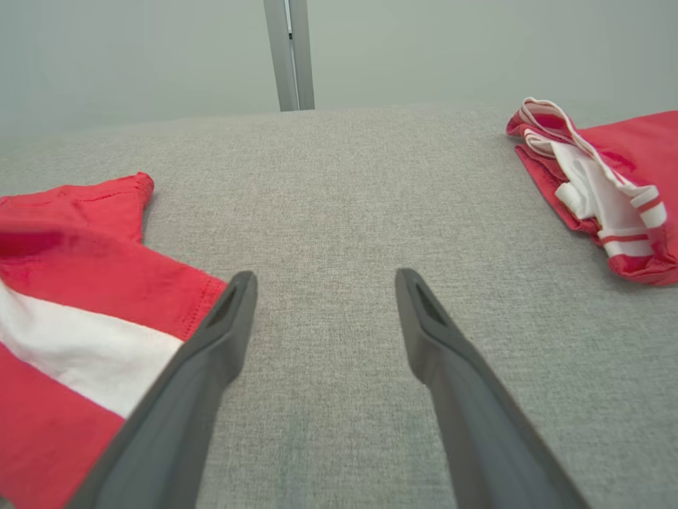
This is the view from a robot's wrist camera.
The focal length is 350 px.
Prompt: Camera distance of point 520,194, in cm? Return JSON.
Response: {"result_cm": 25.2}

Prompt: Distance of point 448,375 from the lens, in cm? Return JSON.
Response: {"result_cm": 7.5}

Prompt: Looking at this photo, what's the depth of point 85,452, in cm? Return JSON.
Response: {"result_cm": 12.5}

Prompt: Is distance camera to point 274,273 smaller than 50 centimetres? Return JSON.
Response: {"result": true}

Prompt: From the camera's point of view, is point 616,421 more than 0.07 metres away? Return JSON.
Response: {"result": true}

